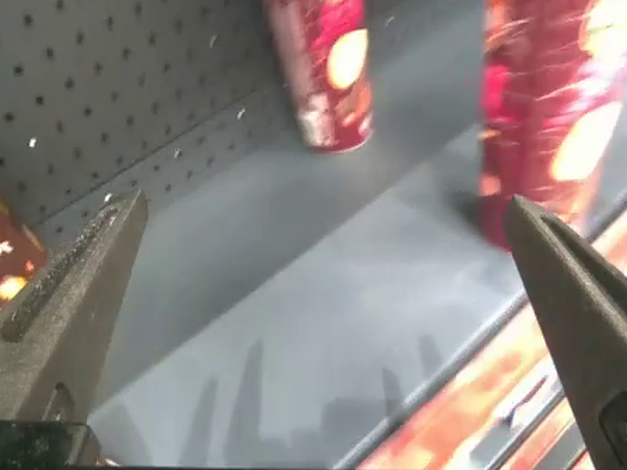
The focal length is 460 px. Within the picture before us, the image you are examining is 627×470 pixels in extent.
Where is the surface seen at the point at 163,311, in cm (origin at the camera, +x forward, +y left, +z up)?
(35.1, 11.7, -5.9)

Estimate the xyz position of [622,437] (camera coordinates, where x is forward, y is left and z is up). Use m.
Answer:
(0.083, -0.054, -0.035)

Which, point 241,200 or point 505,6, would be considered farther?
point 241,200

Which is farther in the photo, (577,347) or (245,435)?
(245,435)

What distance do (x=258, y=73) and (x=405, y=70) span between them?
7.18 inches

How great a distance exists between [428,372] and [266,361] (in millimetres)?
104

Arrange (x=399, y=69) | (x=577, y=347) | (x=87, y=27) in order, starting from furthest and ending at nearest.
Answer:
(x=399, y=69), (x=87, y=27), (x=577, y=347)

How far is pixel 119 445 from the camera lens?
28.3 centimetres

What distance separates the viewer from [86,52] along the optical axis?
0.338 metres

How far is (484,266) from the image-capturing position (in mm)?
332

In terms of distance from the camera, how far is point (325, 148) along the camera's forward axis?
17.18 inches

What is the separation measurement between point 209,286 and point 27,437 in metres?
0.304

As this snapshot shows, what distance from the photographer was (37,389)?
68 mm

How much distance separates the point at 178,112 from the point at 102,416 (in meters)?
0.255

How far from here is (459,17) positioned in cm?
59.3

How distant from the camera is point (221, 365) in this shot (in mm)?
310

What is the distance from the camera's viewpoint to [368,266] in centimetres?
34.8

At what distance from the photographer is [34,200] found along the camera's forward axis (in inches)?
14.24

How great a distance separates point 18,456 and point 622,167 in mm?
426

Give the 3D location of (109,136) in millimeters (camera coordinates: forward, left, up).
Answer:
(379, 172, 83)

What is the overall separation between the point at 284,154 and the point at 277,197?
0.203ft

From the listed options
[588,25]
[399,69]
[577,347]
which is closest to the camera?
[577,347]
